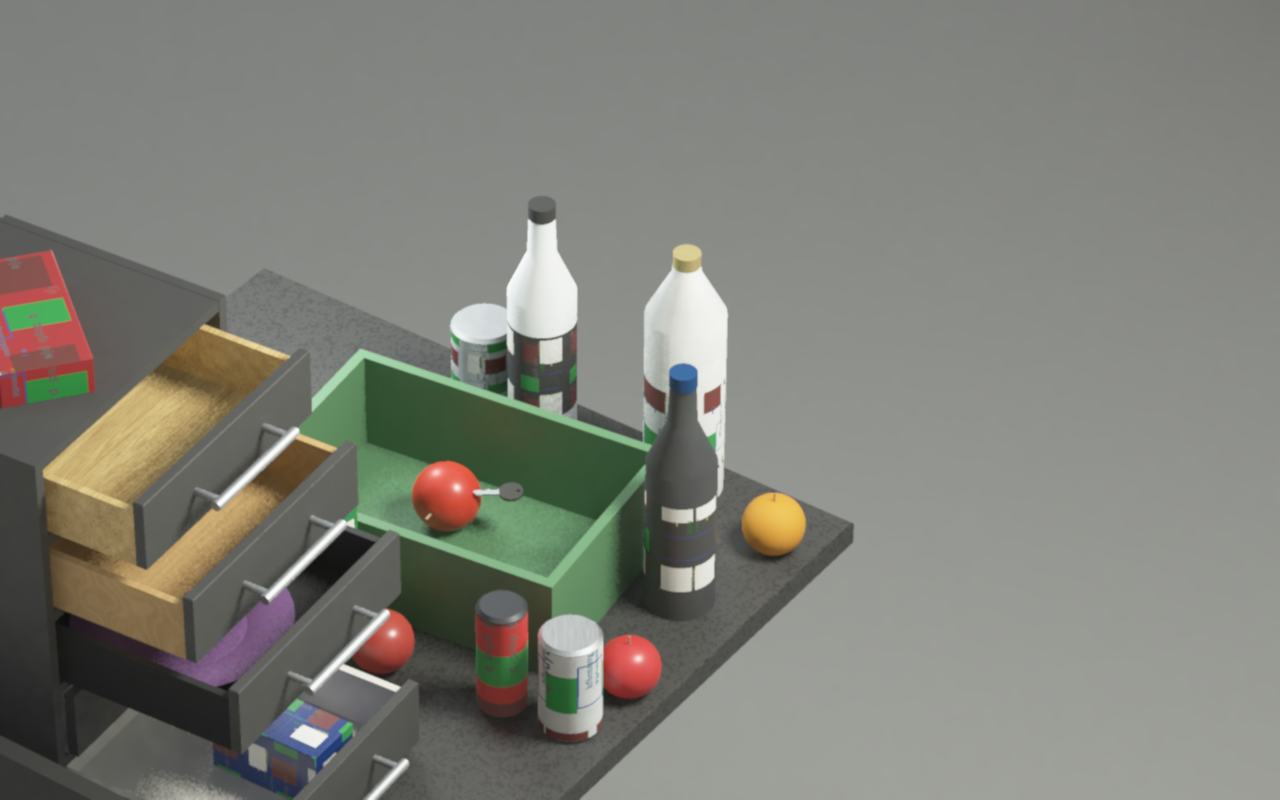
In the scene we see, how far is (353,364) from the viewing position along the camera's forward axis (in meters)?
5.555

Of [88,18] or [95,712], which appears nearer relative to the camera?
[95,712]

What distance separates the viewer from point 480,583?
530.3 cm

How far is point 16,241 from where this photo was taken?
5116 mm

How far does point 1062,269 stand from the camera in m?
7.352

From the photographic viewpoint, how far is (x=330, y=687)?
5.239m

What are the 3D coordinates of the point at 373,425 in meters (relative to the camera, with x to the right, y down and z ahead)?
(-0.292, 0.028, 5.616)

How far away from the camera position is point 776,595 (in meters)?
5.440

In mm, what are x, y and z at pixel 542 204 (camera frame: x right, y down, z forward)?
(-104, -209, 5483)

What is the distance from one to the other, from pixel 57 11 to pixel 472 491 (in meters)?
2.588

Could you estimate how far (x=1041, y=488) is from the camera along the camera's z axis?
6948 millimetres

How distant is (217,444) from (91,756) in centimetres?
46.5

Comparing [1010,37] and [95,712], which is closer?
[95,712]

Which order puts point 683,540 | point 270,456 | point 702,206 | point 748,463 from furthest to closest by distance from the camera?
point 702,206
point 748,463
point 683,540
point 270,456

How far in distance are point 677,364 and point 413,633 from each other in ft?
1.357

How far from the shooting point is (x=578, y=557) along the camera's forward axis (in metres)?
5.295

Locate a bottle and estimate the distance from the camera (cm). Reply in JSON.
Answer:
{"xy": [681, 508], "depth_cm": 530.9}

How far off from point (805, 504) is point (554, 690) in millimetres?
482
